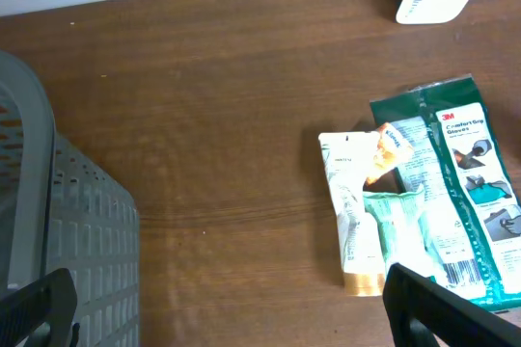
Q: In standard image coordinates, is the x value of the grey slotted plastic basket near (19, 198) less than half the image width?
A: yes
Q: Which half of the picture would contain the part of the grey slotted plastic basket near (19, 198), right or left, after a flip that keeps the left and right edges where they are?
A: left
